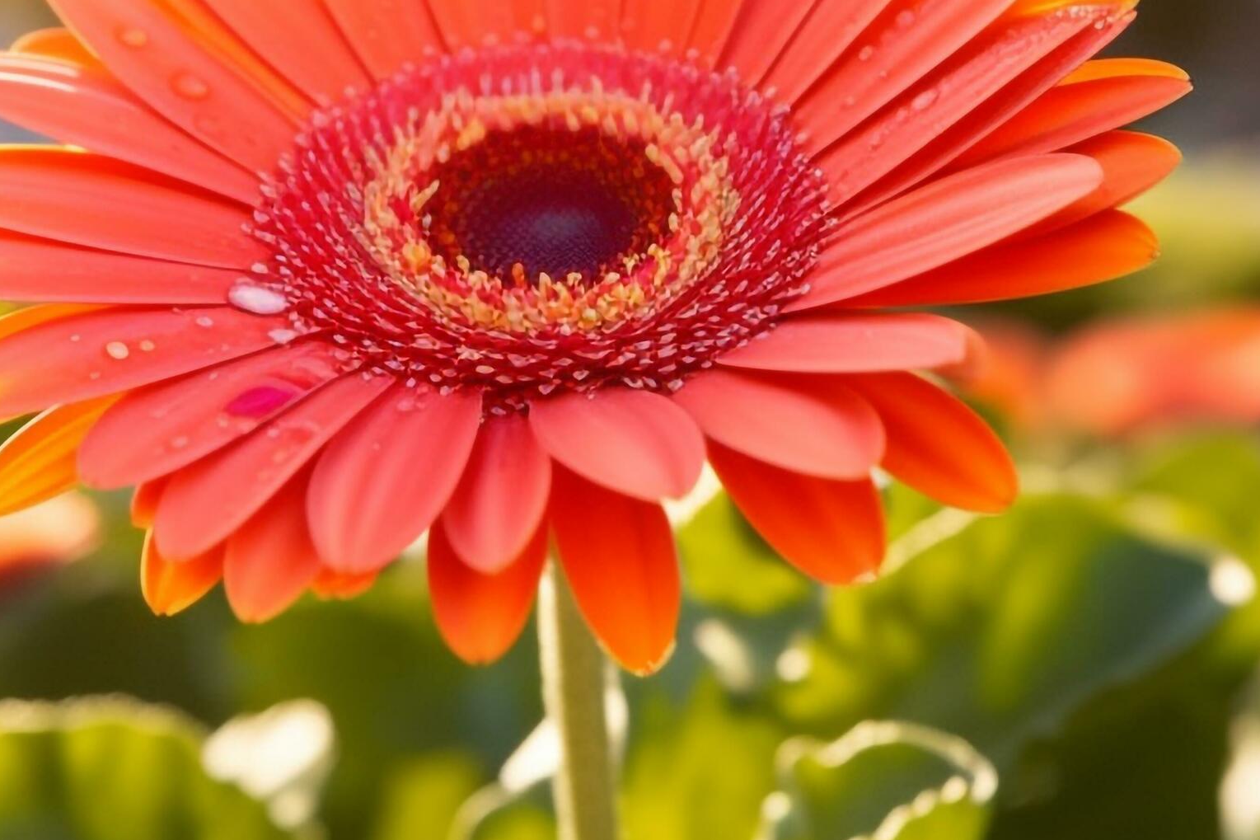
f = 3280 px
Tell me the distance from the viewpoint to the flower center disc located at (x=546, y=217). Measure in meters. Digits only.
0.296
How far from the camera would you say the green leaf located at (x=1004, y=624) is, in meters? Digits only.
0.290
How far does the orange flower petal located at (x=86, y=203) lie from the point of view of this shot, in meters? Digits only.
0.259
Please give distance of the flower center disc located at (x=546, y=217) from the orange flower petal located at (x=86, y=203). Measure in meters. Digits only.
0.051
